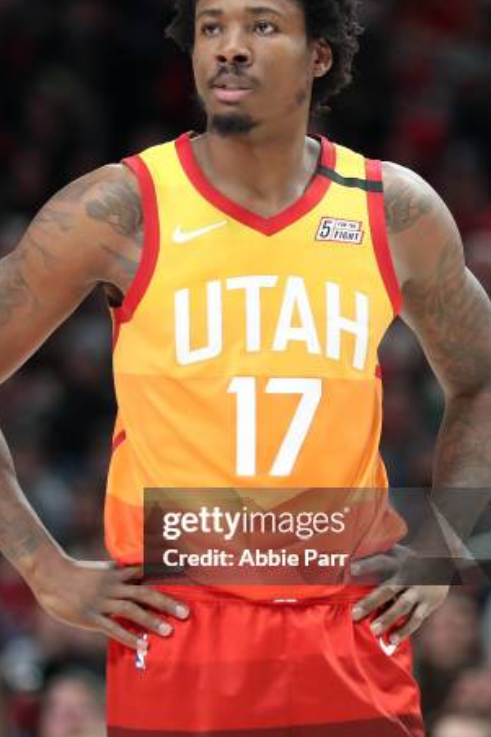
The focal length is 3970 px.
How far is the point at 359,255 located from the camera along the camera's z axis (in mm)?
7619

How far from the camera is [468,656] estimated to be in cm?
1594

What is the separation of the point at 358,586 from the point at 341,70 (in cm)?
114

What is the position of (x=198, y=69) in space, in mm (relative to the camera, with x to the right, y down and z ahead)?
(-91, -576, 7637)

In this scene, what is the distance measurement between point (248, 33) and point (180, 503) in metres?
0.91

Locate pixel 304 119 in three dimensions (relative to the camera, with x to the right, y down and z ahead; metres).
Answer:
(0.12, -0.49, 7.89)

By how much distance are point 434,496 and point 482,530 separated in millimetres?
149

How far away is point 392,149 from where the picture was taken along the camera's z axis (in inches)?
896

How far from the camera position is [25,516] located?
7743 millimetres

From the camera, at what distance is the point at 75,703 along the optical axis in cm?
1554

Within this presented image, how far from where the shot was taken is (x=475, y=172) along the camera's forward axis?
22.6m

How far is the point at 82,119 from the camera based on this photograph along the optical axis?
2332 cm

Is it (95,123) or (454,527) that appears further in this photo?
(95,123)

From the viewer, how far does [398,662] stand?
768 centimetres

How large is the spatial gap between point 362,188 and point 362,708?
1.07 meters

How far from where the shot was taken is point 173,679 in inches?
290

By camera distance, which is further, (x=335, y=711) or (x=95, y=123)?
(x=95, y=123)

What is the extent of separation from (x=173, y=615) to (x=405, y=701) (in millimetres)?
505

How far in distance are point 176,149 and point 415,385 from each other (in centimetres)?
1221

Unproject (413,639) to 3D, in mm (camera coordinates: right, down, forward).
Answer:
(702, 1135, 16582)

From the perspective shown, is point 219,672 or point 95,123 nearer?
point 219,672
